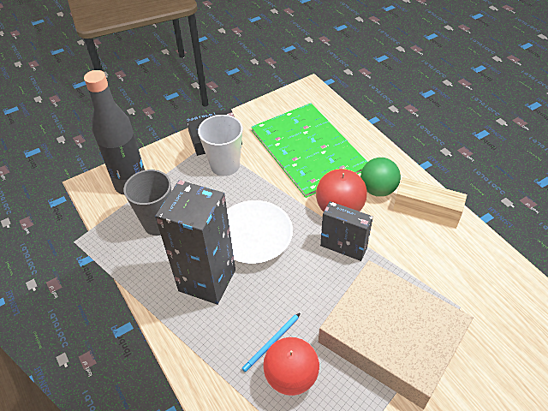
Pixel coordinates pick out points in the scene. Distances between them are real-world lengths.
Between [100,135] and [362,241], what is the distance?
0.43 meters

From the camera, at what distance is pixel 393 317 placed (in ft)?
2.41

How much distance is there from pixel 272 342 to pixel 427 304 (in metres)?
0.22

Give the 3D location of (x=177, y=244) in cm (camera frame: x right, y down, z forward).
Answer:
(-12.6, 5.1, 71.1)

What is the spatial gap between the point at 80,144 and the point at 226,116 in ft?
4.71

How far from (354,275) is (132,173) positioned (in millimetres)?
405

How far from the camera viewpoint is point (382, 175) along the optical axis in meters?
0.88

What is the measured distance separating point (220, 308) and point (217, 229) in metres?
0.15

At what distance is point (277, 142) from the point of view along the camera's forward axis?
39.67 inches

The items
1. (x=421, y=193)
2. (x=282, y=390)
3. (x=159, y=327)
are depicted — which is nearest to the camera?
(x=282, y=390)

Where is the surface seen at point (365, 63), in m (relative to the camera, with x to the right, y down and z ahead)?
(0.418, -0.650, 2.485)

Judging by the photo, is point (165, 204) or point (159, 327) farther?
point (159, 327)

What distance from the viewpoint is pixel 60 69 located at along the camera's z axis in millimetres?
2512

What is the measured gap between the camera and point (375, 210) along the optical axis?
2.995 ft

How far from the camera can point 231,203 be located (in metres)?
0.93

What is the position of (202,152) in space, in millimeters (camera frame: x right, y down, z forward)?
(-132, -97, 1000)

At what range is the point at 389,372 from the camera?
0.69m

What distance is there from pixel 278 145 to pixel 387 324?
16.20 inches

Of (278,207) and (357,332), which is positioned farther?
(278,207)

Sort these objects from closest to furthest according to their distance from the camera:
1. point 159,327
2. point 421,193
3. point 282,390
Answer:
1. point 282,390
2. point 159,327
3. point 421,193

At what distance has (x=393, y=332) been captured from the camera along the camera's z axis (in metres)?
0.72

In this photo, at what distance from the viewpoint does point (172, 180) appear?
96.6cm

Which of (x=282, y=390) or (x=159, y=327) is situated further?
(x=159, y=327)
